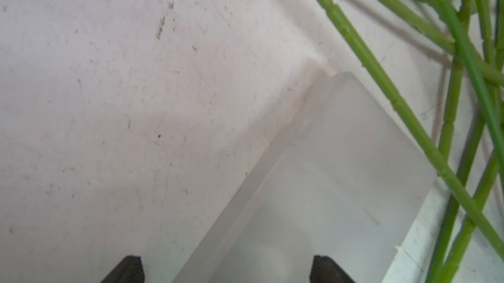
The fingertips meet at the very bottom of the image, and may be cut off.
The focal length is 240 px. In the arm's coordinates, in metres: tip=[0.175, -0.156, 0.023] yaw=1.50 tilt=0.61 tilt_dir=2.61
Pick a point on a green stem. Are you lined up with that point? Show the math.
Green stem: pixel (450, 182)
Spot straight below the gripper: (213, 253)
Offset right in the picture ≈ 0.120 m
Offset up in the picture ≈ 0.028 m
Picture right, in the arm's axes = (cos(yaw), sin(yaw)) = (cos(1.50), sin(1.50)) = (0.071, 0.997)
Picture up, in the arm's axes = (-sin(yaw), cos(yaw)) = (-0.997, 0.071)
Move = offset right × picture right + offset up × picture up = 0.120 × (0.071, 0.997) + 0.028 × (-0.997, 0.071) = (-0.019, 0.122) m
New position = tip + move = (0.175, -0.156) + (-0.019, 0.122) = (0.156, -0.034) m
Length of the move = √((-0.019)² + 0.122²) = 0.123 m
Lined up (within 0.02 m)? 0.123 ≥ 0.02, so no
